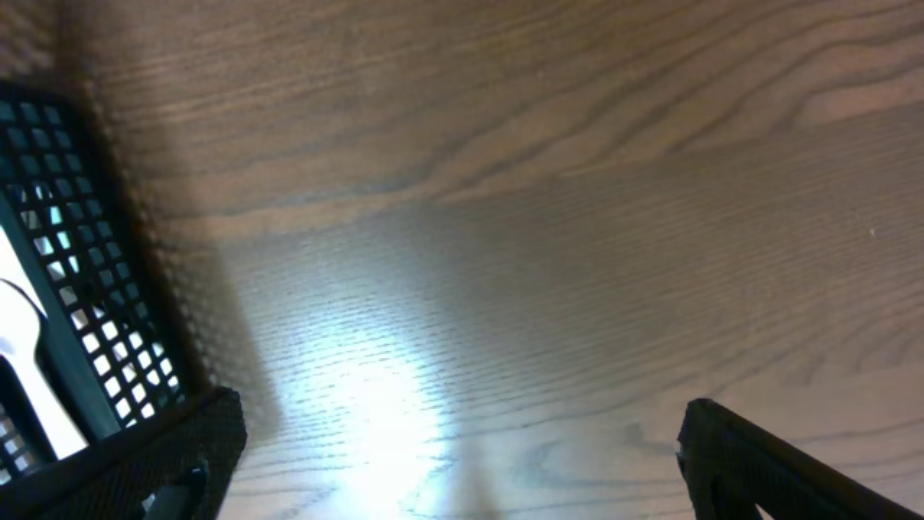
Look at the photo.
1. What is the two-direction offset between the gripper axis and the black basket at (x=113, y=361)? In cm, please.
Left: 17.8 cm; down: 7.6 cm
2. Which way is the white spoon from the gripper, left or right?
Left
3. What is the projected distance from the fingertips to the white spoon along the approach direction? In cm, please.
15.5 cm
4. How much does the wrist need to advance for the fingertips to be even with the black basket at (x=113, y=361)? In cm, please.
12.2 cm
